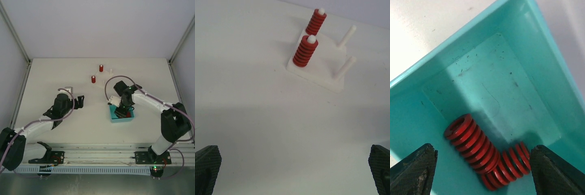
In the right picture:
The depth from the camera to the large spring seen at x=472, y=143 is 144 millimetres.
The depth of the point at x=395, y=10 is 130 millimetres.
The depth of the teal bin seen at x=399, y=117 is 110 millimetres.
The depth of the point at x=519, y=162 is 155 millimetres.
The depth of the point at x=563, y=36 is 145 millimetres.
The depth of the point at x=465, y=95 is 154 millimetres.
